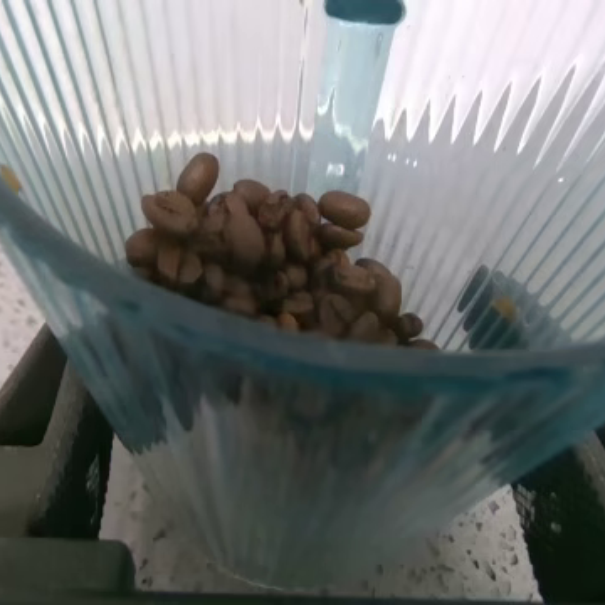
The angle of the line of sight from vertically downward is 34 deg.
